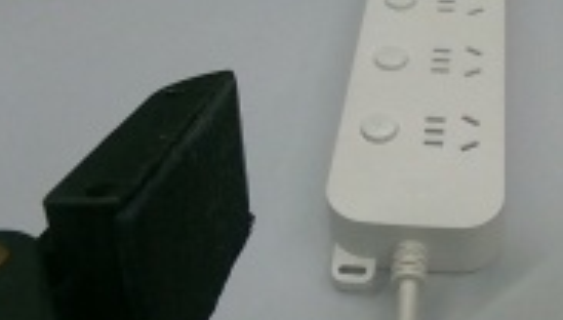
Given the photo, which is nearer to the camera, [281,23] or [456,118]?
[456,118]

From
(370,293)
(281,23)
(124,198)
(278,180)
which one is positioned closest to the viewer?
(124,198)

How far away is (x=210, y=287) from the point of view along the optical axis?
0.10m

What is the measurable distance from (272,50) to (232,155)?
0.862 ft

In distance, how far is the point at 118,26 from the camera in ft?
1.30

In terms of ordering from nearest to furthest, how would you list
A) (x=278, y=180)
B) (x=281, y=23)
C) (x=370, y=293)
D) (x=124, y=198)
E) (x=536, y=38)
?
(x=124, y=198) → (x=370, y=293) → (x=278, y=180) → (x=536, y=38) → (x=281, y=23)

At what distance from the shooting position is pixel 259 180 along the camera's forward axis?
1.004 ft

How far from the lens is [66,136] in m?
0.34

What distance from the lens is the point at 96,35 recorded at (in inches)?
15.53

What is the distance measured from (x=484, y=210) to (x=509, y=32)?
0.14 m

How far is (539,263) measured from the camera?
250 millimetres

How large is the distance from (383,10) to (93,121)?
0.15 m

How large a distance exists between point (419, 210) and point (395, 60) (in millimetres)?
82

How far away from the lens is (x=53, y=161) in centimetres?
33.7

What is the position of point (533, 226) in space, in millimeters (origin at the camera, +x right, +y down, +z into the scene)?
(103, 27, 262)

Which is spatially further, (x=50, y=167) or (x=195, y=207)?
(x=50, y=167)

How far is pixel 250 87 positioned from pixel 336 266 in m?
0.12

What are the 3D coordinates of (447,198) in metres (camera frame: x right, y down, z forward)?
(0.062, 0.014, 0.242)

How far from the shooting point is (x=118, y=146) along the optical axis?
0.09 metres

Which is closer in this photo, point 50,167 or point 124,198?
point 124,198

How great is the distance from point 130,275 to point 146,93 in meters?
0.29

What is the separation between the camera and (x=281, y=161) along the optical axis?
311 millimetres

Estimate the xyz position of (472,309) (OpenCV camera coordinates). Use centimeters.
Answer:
(7.2, 5.6, 24.4)
